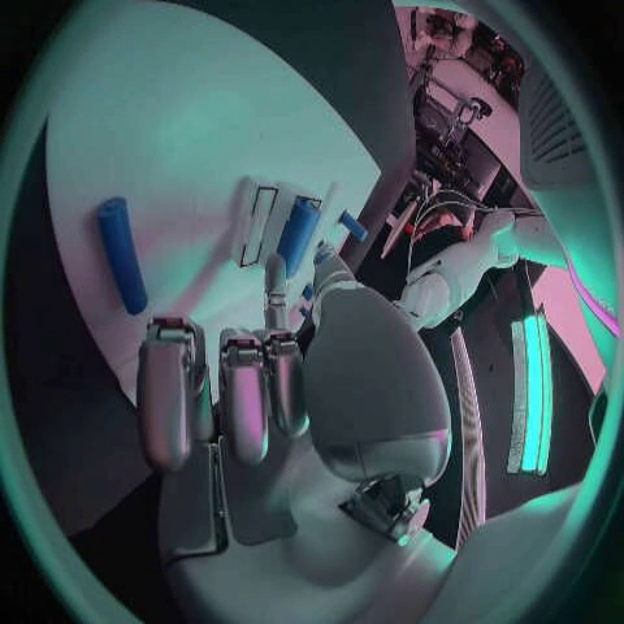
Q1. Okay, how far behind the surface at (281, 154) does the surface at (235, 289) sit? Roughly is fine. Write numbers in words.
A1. Fifty-four millimetres

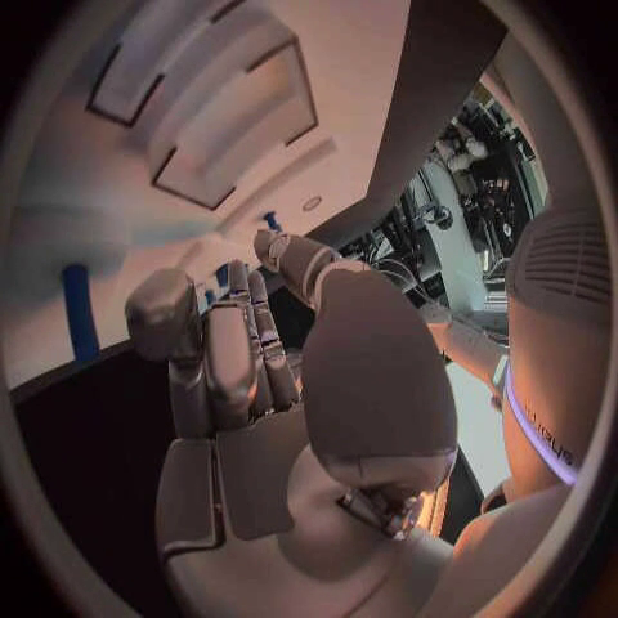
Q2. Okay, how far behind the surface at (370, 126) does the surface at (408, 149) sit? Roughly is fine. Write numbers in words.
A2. Fifty-five millimetres

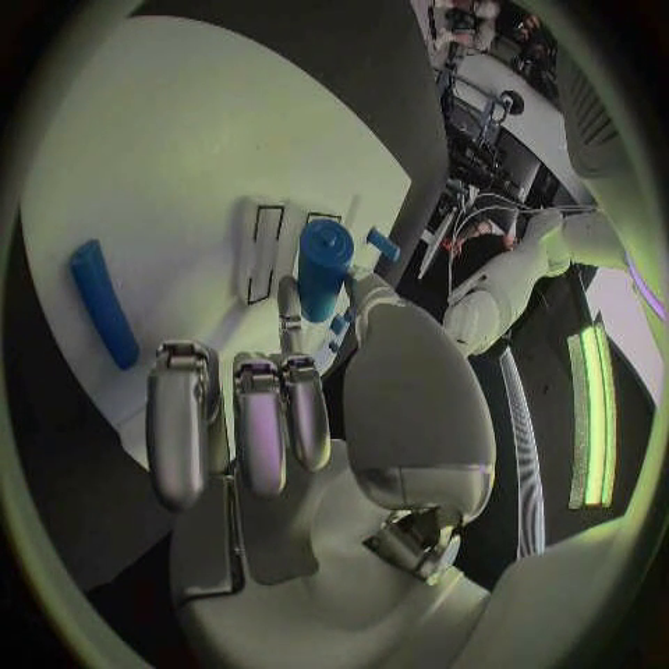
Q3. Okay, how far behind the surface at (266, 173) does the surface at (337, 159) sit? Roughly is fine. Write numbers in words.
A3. Thirty-three millimetres

